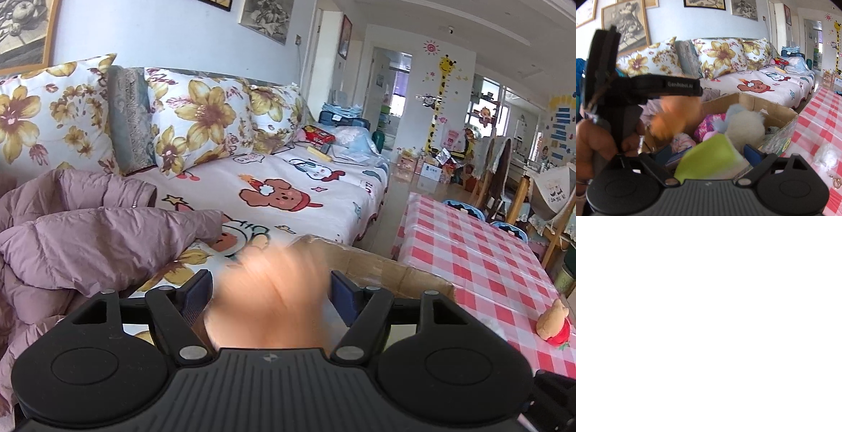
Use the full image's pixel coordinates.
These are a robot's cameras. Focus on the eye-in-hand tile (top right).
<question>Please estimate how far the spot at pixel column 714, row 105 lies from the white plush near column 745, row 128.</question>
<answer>14.4 cm</answer>
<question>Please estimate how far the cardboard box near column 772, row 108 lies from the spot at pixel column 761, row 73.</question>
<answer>91.4 cm</answer>
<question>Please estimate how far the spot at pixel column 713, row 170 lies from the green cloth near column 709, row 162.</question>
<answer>0.9 cm</answer>
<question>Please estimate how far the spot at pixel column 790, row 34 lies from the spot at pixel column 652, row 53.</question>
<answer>305.9 cm</answer>
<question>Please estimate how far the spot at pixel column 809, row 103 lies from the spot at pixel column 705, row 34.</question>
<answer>107.5 cm</answer>
